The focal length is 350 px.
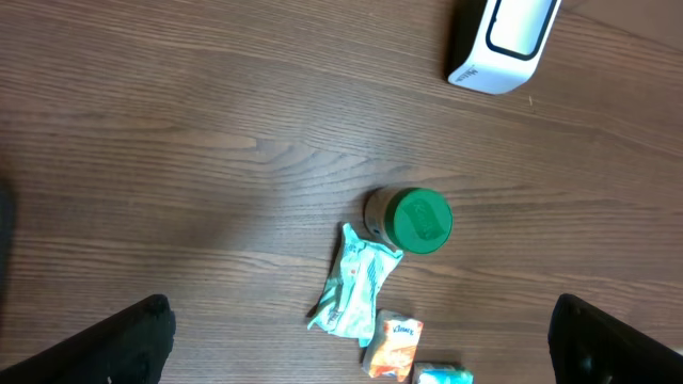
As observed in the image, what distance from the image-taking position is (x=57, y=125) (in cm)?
32.5

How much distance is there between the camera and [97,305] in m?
0.339

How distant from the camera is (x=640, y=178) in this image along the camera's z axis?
53.8 centimetres

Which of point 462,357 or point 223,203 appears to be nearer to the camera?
point 223,203

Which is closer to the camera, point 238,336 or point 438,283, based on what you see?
point 238,336

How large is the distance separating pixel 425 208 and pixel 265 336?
0.226 m

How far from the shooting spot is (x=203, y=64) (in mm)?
359

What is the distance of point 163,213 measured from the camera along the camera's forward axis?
35.3 cm

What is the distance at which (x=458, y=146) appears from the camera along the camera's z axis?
0.445 metres

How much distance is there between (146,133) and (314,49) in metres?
0.199

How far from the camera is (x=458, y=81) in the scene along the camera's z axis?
42.8 cm

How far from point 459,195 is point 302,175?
0.675 feet

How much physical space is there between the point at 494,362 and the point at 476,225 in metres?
0.193

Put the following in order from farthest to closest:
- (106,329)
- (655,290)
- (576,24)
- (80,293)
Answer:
1. (655,290)
2. (576,24)
3. (80,293)
4. (106,329)

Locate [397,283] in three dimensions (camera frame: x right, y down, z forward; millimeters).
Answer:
(67, 112, 428)

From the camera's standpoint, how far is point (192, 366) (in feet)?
1.197

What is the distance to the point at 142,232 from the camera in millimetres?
347

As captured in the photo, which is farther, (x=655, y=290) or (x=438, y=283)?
(x=655, y=290)

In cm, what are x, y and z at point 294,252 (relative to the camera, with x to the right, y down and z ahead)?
(-5.5, 6.7, 39.1)

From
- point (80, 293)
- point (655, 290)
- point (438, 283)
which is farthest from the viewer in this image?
point (655, 290)

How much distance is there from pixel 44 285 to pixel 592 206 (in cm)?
68.6

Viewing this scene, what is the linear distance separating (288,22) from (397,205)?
234 millimetres

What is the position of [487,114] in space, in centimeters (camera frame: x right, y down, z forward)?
(19.1, -10.3, 45.6)
